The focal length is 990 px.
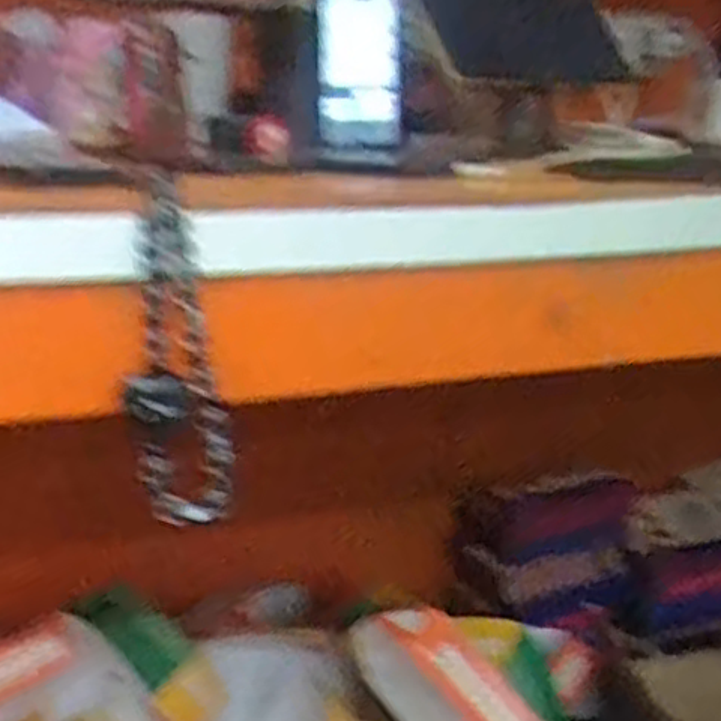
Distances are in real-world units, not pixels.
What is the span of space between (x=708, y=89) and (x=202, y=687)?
857 millimetres

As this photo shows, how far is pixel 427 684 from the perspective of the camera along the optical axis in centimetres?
68.7

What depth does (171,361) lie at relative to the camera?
1.196ft

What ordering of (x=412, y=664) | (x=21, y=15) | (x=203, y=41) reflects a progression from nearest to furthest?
1. (x=412, y=664)
2. (x=21, y=15)
3. (x=203, y=41)

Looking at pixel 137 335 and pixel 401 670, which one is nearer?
pixel 137 335

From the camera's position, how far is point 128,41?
85.9cm

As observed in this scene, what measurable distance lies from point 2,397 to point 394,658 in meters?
0.429

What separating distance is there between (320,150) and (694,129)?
48.9 centimetres

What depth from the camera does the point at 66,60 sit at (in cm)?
87.1

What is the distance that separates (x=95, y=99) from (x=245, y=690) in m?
0.518

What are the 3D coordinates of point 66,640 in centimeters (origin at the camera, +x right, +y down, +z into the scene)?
(-21.0, 20.1, 71.2)

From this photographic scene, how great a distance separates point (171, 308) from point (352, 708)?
20.94 inches

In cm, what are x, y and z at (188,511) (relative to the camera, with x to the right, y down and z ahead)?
(-6.4, 5.6, 37.1)

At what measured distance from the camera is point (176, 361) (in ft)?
1.195

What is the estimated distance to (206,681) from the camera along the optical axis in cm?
71.1

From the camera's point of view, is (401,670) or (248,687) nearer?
(401,670)

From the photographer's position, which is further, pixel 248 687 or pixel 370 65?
pixel 370 65

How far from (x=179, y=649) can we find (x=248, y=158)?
0.403 metres

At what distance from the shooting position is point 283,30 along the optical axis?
95.9 centimetres

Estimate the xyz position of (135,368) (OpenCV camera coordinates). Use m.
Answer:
(-0.080, 0.003, 0.359)

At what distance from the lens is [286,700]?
32.10 inches

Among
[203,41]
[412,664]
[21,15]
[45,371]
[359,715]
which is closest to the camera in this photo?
[45,371]

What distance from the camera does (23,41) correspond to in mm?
909
